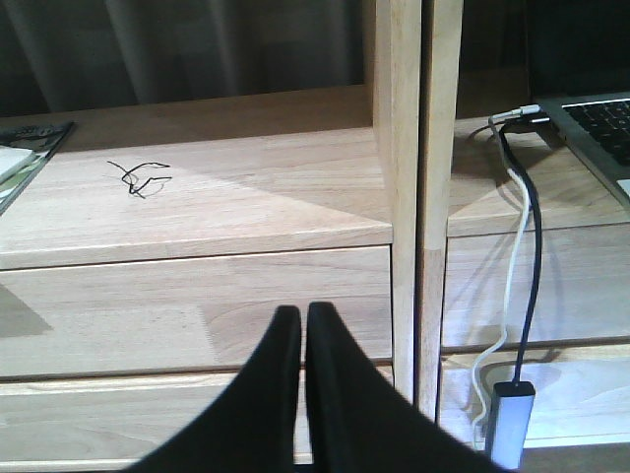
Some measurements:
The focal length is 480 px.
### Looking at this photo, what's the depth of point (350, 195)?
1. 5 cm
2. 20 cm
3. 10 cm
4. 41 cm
4.

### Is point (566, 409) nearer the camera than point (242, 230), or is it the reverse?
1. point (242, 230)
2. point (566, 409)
1.

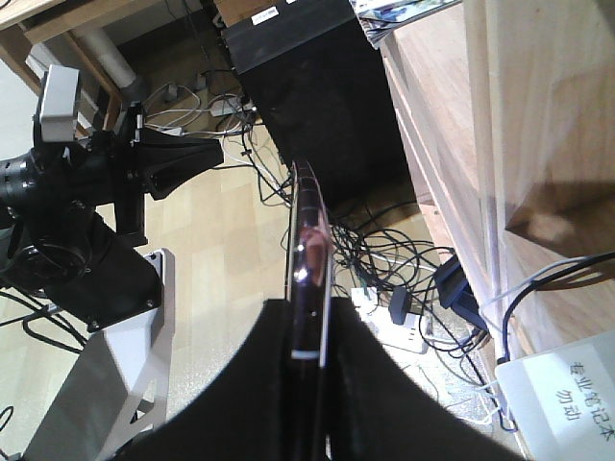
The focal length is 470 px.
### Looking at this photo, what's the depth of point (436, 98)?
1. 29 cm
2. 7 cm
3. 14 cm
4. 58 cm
4.

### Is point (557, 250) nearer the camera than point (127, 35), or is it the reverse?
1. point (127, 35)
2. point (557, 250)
2.

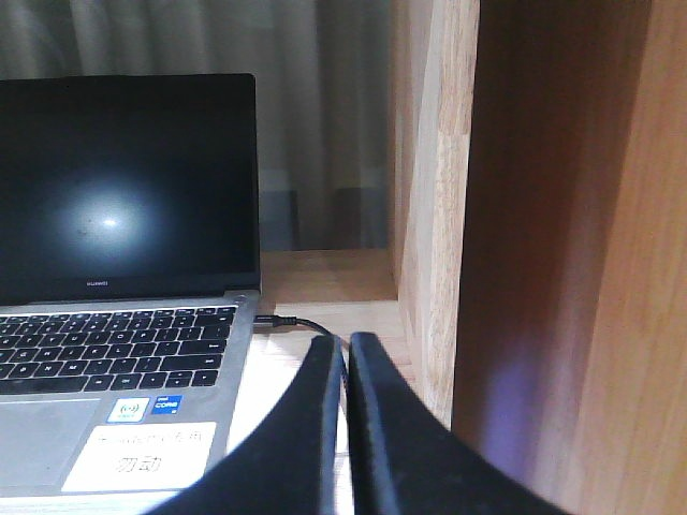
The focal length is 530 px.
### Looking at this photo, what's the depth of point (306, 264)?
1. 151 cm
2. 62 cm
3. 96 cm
2.

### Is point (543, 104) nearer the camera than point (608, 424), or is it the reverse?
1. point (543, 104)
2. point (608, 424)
2.

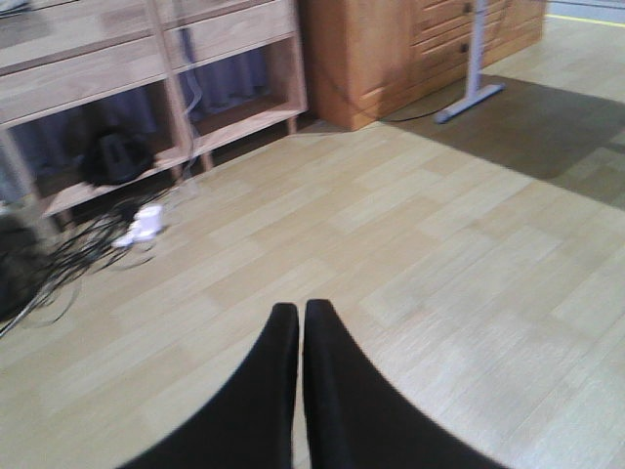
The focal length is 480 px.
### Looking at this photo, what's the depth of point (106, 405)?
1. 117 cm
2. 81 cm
1.

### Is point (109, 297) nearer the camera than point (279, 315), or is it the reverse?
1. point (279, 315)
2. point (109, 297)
1.

